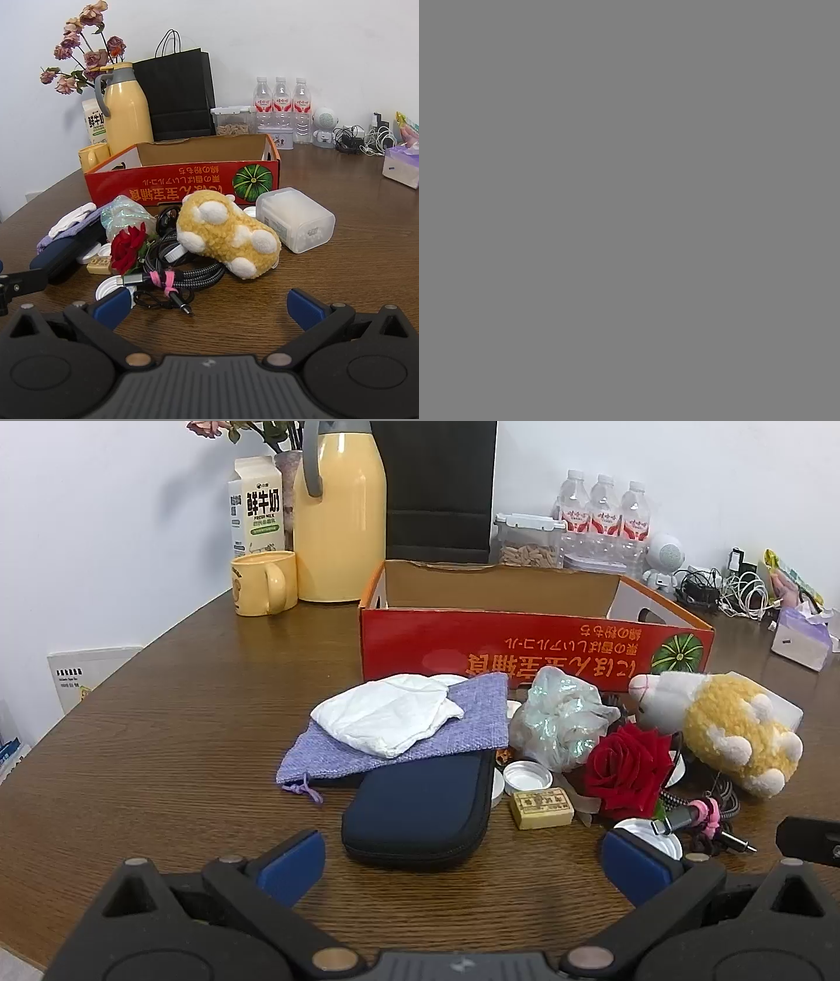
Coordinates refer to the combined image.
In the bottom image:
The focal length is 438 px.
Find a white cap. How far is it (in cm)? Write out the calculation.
Location: (527, 774)
Edge pixels: (505, 778), (551, 772)
Size in the image = √((551 − 505)² + (778 − 772)²) = 46 px
True size ≈ 2.8 cm
Depth = focal length × true size / size in the image = 438 × 2.8 / 46 = 26.7 cm
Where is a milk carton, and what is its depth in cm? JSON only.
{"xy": [257, 504], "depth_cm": 56.6}
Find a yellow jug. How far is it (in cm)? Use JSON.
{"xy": [339, 504], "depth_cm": 51.7}
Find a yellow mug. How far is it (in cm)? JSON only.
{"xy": [262, 583], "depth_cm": 50.7}
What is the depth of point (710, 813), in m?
0.218
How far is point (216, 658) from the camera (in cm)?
41.4
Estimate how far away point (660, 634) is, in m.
0.357
